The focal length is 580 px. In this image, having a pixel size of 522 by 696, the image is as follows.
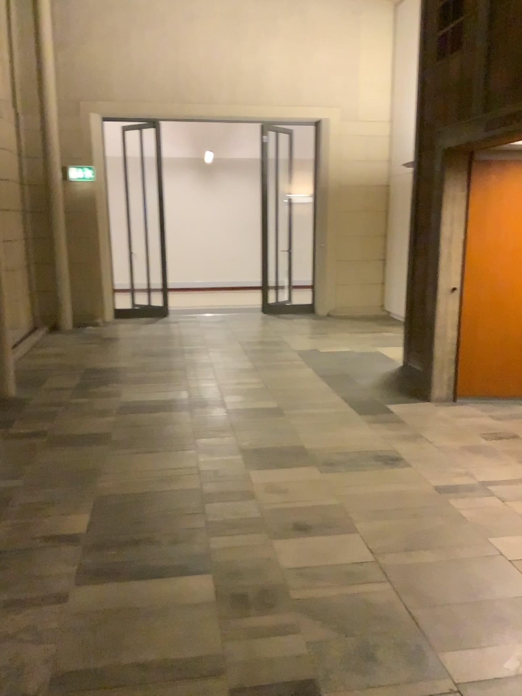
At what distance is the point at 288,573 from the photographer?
2566 millimetres

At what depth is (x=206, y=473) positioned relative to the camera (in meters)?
3.61

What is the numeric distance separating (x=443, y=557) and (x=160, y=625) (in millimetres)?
1322

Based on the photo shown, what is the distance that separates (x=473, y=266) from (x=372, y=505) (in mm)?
2482

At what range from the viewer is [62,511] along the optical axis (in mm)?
3113

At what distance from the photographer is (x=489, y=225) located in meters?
4.67

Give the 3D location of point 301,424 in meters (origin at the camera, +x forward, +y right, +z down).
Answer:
(4.51, 0.33, 0.65)

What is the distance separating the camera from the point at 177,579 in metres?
2.52

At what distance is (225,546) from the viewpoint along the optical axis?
9.13 feet

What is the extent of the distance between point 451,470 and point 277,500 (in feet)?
3.87

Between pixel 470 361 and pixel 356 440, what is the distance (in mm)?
1446

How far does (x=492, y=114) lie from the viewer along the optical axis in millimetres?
4055

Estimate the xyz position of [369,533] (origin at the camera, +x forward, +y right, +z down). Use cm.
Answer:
(291, 55, 97)

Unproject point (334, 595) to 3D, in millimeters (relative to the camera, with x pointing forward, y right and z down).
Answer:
(2416, 310, 1062)

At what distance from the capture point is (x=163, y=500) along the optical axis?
10.6ft

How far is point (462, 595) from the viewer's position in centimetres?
242

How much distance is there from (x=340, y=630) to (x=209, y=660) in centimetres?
51

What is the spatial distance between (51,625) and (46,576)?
342 mm
